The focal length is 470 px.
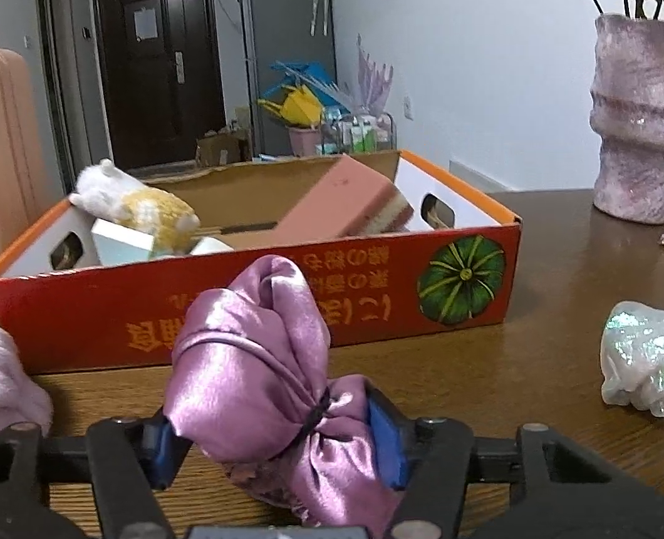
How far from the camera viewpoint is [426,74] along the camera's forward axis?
5.117 feet

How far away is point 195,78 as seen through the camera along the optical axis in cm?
421.7

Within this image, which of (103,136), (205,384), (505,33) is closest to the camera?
(205,384)

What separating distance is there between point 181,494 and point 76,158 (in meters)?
3.885

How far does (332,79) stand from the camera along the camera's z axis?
282.3 cm

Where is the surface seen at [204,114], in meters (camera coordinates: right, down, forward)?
(-1.247, -1.567, 4.396)

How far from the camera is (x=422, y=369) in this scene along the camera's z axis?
260 millimetres

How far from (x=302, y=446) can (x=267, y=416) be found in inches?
0.60

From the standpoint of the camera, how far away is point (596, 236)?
441 millimetres

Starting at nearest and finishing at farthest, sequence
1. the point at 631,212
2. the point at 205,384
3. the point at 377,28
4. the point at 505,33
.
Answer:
the point at 205,384
the point at 631,212
the point at 505,33
the point at 377,28

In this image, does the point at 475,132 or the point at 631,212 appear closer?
the point at 631,212

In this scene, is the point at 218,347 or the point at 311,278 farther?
the point at 311,278

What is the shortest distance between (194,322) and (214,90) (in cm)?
468.9

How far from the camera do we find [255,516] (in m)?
0.171

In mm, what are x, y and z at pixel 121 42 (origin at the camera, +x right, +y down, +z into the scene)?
(-1994, -2252, 3872)

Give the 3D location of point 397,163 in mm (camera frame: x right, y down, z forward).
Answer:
(69, -109, 474)

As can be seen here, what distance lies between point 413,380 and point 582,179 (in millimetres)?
833

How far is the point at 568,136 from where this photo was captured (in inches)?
35.44

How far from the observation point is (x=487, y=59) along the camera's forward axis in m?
1.157

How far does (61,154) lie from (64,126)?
0.822 ft

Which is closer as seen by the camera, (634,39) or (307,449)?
(307,449)

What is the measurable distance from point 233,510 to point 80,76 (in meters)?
4.234

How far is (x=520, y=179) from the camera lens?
1120 mm
